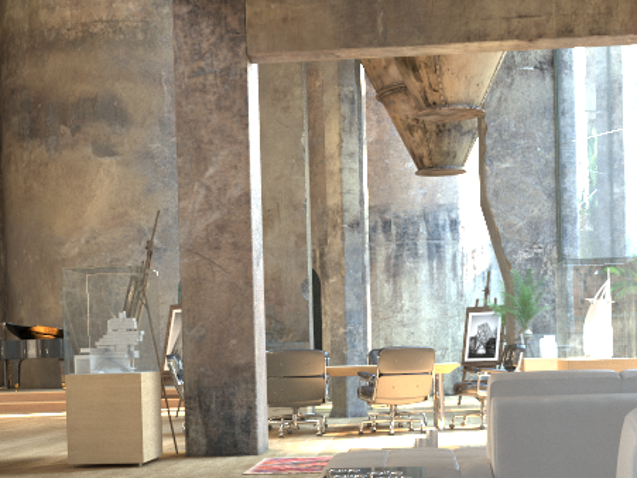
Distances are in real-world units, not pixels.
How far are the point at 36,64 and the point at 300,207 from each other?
31.7ft

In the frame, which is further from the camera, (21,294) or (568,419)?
(21,294)

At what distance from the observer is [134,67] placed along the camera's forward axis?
966 inches

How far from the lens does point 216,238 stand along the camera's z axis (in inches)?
410

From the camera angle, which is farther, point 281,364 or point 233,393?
point 281,364

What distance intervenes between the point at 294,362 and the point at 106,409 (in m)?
3.23

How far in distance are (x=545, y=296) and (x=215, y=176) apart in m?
7.32

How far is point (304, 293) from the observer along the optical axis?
1731cm

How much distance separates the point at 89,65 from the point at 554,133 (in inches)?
433

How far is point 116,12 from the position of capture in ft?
80.7

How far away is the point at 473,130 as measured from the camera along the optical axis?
19567 mm

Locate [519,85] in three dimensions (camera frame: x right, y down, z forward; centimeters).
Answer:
(265, -199, 1682)

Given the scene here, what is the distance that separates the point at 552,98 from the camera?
16776 mm

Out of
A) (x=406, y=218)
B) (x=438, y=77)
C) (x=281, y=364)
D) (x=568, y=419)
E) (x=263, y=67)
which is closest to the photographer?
(x=568, y=419)

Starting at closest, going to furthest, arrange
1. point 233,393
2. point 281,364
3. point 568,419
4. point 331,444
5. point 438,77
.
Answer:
point 568,419 < point 233,393 < point 331,444 < point 281,364 < point 438,77

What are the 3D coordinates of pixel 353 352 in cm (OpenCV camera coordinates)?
(47, 150, 1635)

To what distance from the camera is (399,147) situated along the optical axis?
23.9 m

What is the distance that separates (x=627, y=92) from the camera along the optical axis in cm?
2853

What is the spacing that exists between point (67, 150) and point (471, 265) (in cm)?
814

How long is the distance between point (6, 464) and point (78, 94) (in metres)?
15.4

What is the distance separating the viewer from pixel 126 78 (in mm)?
24501

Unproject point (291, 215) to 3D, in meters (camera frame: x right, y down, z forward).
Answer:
(-0.37, -0.31, 17.40)
